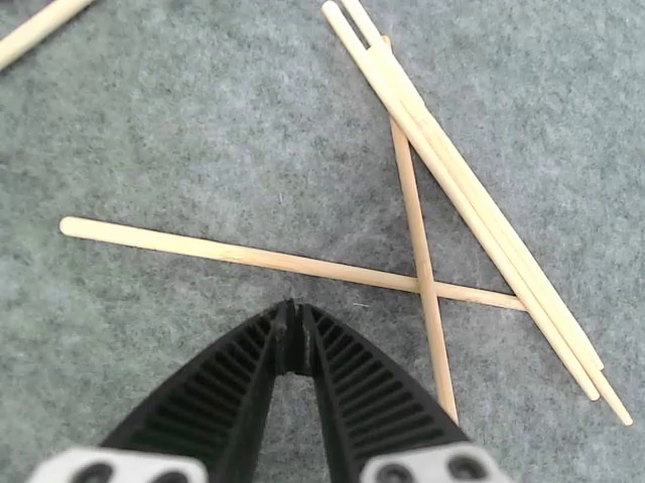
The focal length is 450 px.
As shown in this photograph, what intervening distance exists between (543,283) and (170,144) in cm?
15.6

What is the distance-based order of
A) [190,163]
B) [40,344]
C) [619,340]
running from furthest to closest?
[619,340], [190,163], [40,344]

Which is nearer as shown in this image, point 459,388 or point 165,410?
point 165,410

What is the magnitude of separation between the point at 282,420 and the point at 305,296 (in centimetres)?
4.0

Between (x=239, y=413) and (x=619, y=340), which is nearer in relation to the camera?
(x=239, y=413)

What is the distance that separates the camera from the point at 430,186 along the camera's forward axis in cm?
18.5

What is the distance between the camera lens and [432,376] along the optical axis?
170mm

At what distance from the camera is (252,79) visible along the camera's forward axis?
0.165 m

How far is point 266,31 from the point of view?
171mm

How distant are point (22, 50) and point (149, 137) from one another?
43 mm

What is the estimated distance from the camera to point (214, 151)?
0.508ft

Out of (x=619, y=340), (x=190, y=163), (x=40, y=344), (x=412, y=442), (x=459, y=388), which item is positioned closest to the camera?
(x=412, y=442)

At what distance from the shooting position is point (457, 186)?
7.17 inches

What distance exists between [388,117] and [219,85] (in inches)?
2.64

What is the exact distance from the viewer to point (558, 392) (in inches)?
7.56

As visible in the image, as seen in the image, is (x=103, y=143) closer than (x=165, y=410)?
No

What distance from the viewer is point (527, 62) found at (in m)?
0.221

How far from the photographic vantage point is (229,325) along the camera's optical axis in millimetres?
145

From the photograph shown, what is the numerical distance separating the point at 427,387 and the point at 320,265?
6.1cm

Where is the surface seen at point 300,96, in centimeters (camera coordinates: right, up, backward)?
(-1.2, 5.5, -17.1)

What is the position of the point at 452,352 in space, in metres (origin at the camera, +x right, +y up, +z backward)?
(0.046, -0.043, -0.175)

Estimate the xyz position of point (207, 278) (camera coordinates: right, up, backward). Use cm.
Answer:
(-4.0, -1.2, -14.6)

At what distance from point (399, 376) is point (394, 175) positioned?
0.099 metres
